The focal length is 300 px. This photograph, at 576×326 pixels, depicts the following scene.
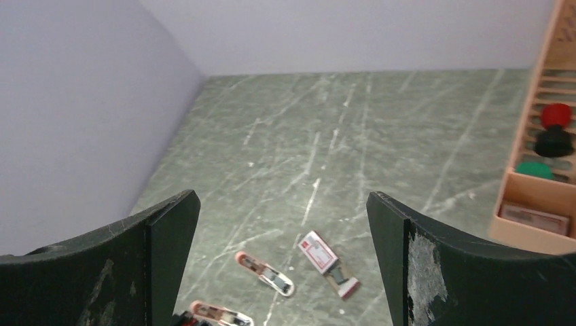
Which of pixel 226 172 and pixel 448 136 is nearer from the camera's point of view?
pixel 448 136

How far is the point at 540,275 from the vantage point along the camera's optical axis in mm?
47

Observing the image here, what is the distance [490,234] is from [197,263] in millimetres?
529

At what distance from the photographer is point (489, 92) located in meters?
0.513

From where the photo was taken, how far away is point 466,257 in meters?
0.065

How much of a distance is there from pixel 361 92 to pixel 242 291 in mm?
468

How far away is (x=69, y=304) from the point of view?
65 millimetres

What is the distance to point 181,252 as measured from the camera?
128mm

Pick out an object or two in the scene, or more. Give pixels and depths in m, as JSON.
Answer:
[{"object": "pink stapler", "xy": [267, 274], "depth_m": 0.512}, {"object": "staple box", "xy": [325, 259], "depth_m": 0.487}]

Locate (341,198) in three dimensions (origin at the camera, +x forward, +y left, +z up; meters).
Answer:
(0.540, -0.088, -0.068)

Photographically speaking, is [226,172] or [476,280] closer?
[476,280]

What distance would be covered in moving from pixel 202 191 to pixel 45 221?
34.8 cm

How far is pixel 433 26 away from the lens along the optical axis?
20.14 inches

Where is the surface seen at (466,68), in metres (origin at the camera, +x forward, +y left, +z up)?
(0.555, -0.329, 0.176)

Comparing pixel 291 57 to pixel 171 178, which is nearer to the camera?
pixel 291 57

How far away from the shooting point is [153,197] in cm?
77.5

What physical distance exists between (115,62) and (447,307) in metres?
0.870

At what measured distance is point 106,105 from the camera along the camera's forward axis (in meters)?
0.731
